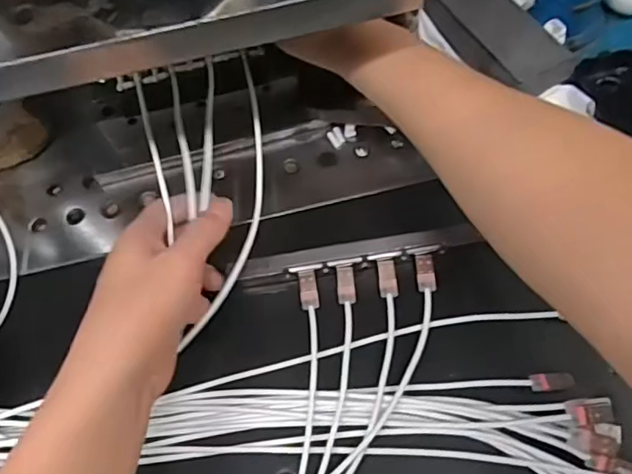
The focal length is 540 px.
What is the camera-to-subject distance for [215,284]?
1.193 feet

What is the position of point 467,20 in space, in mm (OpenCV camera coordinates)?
(122, -173, 434)

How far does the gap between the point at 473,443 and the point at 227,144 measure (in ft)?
0.96

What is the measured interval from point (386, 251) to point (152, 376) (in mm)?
182

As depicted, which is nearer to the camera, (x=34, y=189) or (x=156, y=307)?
(x=156, y=307)

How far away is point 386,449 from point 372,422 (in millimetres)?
19

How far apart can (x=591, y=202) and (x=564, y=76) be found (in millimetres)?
199

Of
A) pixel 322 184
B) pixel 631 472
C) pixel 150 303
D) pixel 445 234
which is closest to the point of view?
pixel 150 303

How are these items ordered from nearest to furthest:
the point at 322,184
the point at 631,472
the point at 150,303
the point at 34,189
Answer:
the point at 150,303 < the point at 631,472 < the point at 322,184 < the point at 34,189

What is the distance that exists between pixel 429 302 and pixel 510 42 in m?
0.21

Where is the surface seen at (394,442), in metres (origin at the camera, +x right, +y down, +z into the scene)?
(0.050, 0.130, 0.343)

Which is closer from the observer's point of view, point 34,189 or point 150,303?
point 150,303

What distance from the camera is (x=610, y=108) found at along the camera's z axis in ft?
1.44

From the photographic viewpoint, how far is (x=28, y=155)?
0.46m

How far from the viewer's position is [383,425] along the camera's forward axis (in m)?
0.34

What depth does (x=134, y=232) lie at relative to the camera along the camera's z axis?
324 mm

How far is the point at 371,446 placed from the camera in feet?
1.12

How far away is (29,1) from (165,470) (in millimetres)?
291

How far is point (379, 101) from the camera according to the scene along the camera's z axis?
0.36m

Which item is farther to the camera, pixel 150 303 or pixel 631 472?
pixel 631 472

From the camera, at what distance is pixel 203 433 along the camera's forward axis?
35.2cm

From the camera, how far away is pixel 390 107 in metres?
0.35

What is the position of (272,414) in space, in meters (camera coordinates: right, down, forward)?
(-0.029, 0.115, 0.353)
